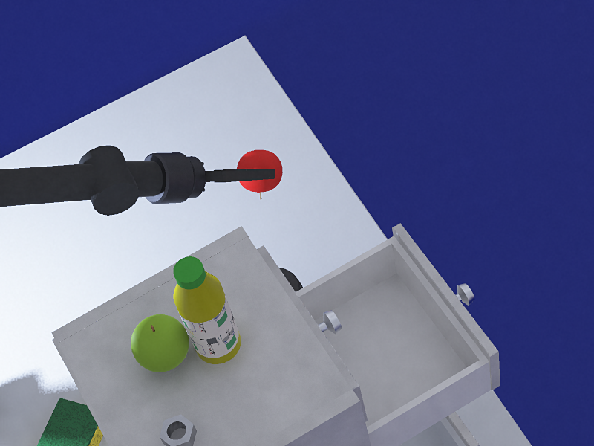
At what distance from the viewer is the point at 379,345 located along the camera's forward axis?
1709mm

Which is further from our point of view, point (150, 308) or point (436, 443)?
point (436, 443)

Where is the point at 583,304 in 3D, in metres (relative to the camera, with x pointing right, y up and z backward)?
(0.650, -0.184, -3.148)

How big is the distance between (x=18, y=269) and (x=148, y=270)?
21.8cm

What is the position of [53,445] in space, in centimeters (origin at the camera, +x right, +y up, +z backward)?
(-35.7, -32.7, -204.3)

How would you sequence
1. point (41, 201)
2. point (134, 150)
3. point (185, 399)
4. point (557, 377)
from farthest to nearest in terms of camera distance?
1. point (557, 377)
2. point (134, 150)
3. point (41, 201)
4. point (185, 399)

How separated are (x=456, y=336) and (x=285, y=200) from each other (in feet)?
2.227

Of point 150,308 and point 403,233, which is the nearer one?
point 150,308

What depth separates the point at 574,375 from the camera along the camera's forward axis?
3.058 m

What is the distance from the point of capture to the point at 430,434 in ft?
6.144

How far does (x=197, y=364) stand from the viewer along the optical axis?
1484mm

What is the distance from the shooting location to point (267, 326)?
1.497m

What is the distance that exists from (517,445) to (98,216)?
31.11 inches

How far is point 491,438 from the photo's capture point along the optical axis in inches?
78.53

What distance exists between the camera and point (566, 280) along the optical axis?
10.458ft

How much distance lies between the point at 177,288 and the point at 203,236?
0.865 m

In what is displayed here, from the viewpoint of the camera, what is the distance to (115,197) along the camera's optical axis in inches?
70.92
